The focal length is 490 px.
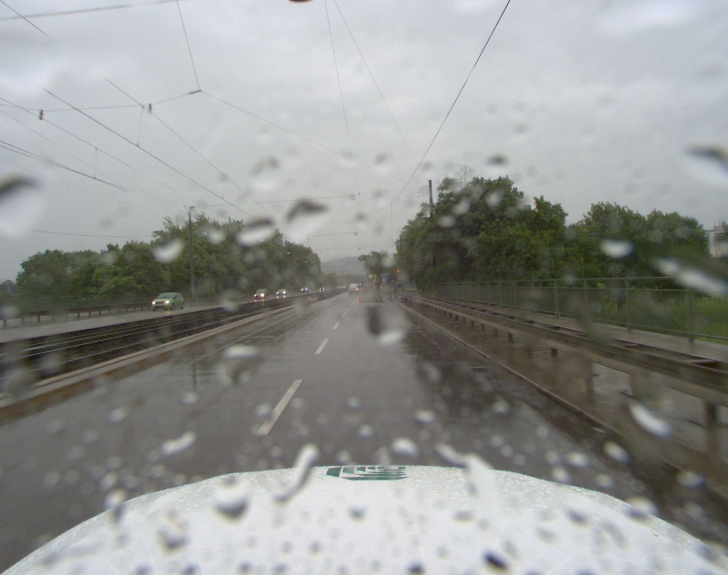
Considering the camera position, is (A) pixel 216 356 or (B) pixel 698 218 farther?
(B) pixel 698 218

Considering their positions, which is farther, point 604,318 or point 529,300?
point 529,300

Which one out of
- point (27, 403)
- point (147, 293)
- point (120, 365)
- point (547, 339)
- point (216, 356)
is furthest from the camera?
point (147, 293)

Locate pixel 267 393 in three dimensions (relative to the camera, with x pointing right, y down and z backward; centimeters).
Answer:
(-138, 148, -690)

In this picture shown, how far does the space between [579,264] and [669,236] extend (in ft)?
110

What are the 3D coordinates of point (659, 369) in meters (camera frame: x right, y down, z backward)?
(3.02, 0.83, -5.03)

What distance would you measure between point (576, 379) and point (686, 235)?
2623 inches

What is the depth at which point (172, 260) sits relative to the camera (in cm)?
6466

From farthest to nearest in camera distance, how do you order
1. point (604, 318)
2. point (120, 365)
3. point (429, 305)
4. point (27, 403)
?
point (429, 305)
point (604, 318)
point (120, 365)
point (27, 403)

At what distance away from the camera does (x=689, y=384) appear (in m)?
4.55

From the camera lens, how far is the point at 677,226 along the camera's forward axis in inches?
2417

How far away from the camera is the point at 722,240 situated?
59.0m

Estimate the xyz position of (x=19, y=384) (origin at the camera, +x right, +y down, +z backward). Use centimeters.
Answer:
(-539, 150, -757)

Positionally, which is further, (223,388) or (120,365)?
(120,365)

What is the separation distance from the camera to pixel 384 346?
1168 centimetres

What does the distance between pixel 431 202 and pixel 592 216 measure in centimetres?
3168

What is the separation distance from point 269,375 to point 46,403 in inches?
125

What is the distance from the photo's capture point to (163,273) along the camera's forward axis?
5969 cm

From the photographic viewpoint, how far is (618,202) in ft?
216

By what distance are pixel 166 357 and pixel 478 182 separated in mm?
36070

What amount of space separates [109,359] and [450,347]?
285 inches

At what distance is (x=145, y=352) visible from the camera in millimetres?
10608

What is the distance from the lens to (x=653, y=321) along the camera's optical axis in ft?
37.4
